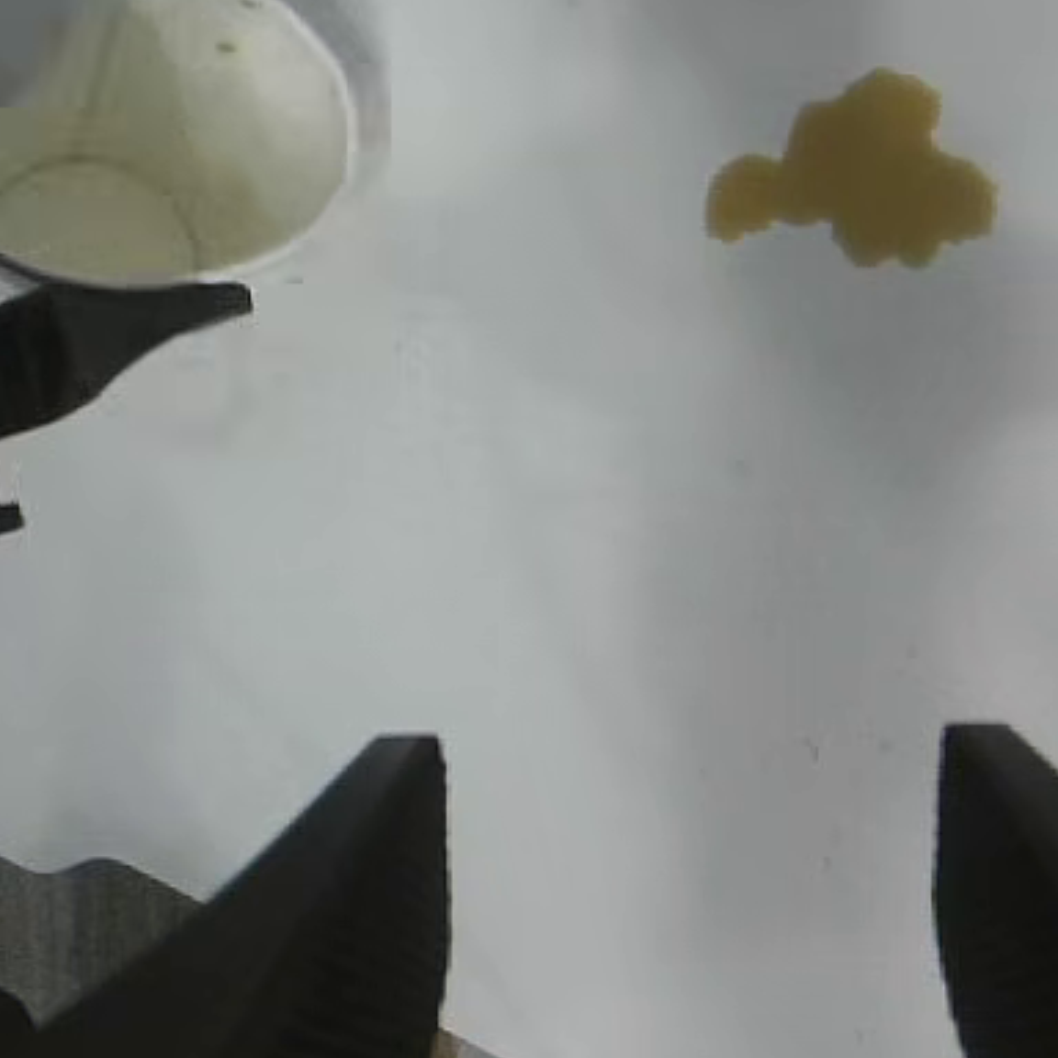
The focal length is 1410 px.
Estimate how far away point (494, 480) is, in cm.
35.7
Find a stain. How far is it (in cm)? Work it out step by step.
Position in the image: (866, 172)
Endpoints: (802, 110), (879, 263)
Apparent span = sqrt((879 - 802)**2 + (263 - 110)**2) = 171 px
Actual span ~ 3.7 cm
Distance = focal length * actual span / apparent span = 1410 * 3.7 / 171 = 30.5 cm
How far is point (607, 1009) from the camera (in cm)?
35.7
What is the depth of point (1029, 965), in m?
0.097
